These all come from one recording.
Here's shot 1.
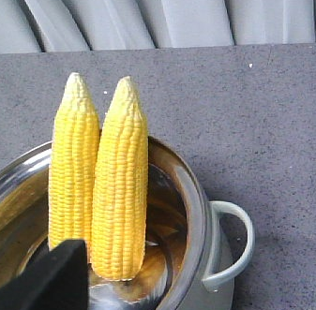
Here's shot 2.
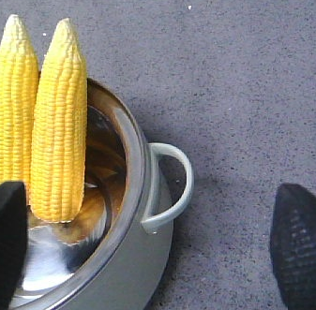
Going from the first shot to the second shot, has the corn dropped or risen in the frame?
Risen
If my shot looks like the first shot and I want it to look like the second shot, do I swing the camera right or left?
Right
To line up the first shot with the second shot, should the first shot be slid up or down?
Up
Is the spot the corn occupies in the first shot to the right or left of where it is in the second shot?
Right
